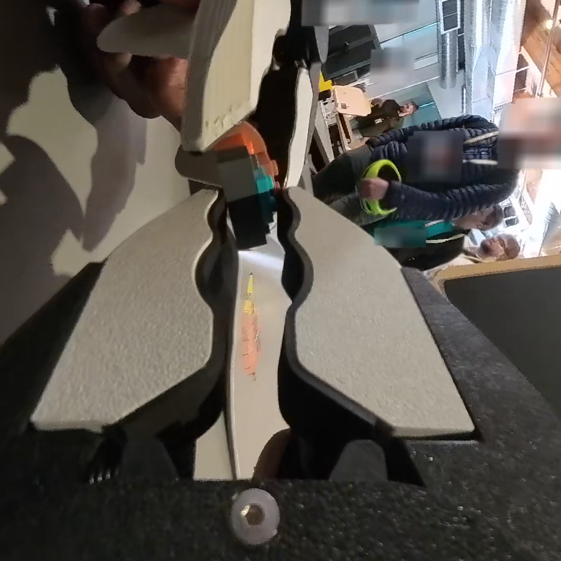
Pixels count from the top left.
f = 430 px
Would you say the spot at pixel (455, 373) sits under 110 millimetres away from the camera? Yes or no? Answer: Yes
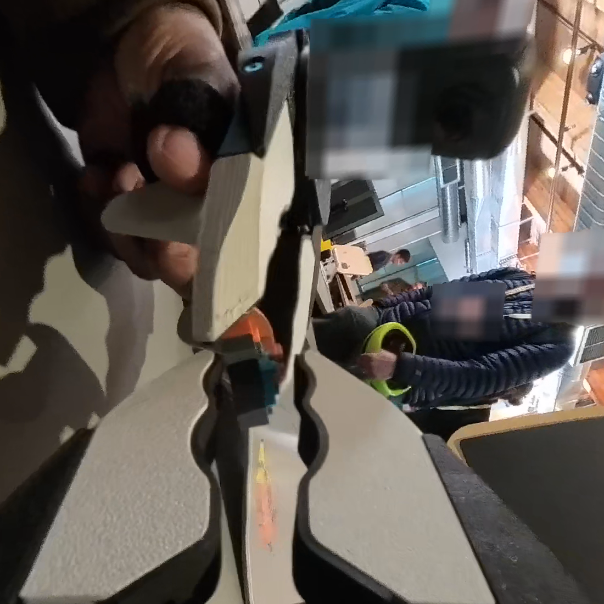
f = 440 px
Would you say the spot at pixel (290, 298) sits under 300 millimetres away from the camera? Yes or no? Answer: Yes
